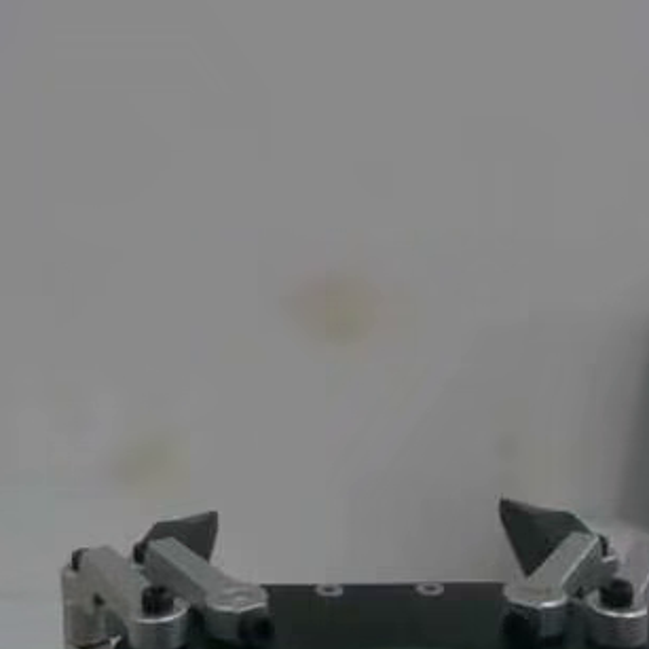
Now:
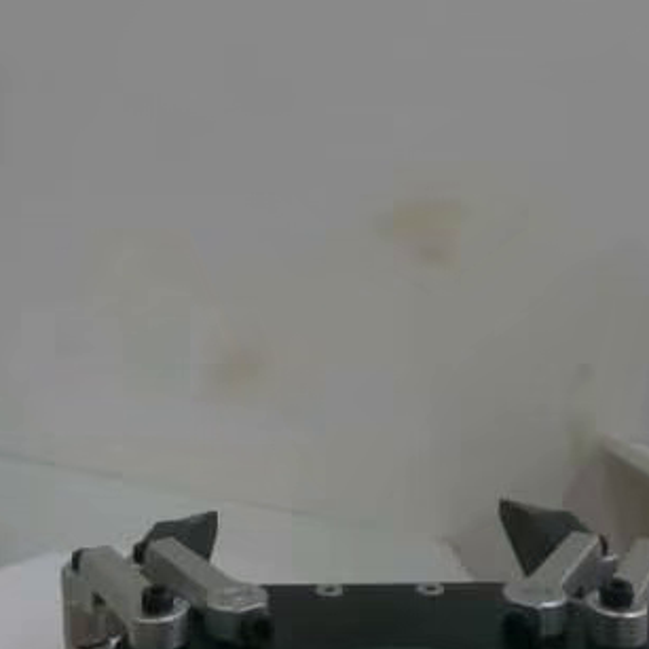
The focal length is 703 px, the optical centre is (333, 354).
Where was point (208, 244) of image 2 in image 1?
[104, 335]
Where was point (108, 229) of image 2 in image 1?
out of view
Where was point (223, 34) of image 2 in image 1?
[111, 118]
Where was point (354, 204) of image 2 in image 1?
[259, 285]
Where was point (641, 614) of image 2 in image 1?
on the gripper
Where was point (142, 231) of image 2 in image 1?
[32, 325]
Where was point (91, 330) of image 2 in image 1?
out of view
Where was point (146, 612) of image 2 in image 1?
on the gripper
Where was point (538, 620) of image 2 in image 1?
on the gripper
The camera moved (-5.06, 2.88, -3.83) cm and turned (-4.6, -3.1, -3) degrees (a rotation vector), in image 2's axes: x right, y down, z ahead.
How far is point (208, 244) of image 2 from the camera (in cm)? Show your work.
In image 1: (104, 335)
Lens distortion: small
Without the rotation = (104, 335) rotated by (4.6, 3.1, 3) degrees = (147, 268)
Shift in x = 147 − 208 = -61 px
Pixels from centre = 147 − 333 = -186 px
Depth = (focal length × move right − pixels from centre × move ahead) / shift = (703 × (-5.06) − (-186) × (-3.83)) / (-61) = (-3557.18 − 712.38) / (-61) = -4269.56 / (-61) = 70.0 cm
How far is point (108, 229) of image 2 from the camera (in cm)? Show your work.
In image 1: out of view, so can't triangulate
Estimated depth ≈ 69.0 cm
